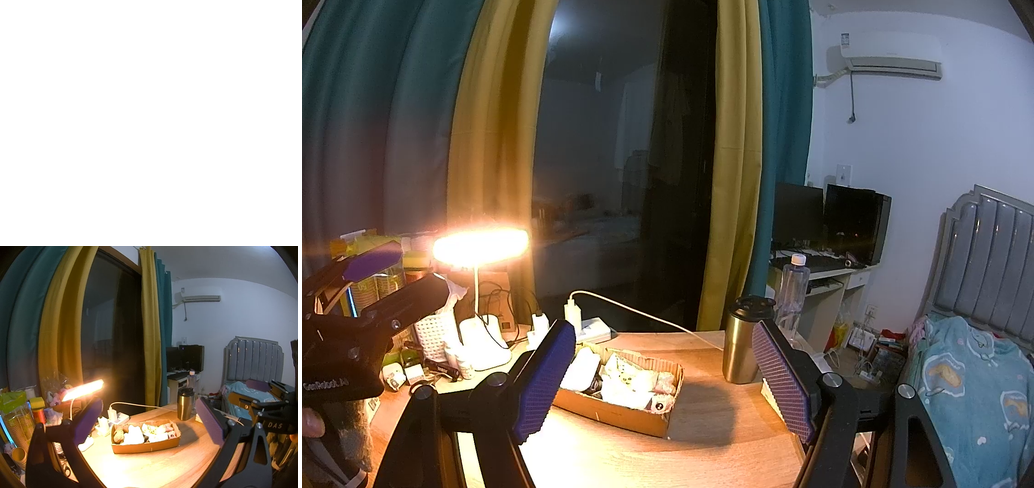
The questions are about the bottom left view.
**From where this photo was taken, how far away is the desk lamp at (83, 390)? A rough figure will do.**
275 mm

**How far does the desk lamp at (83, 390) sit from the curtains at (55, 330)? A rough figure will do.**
375 mm

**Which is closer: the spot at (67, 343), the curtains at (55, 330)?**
The curtains at (55, 330)

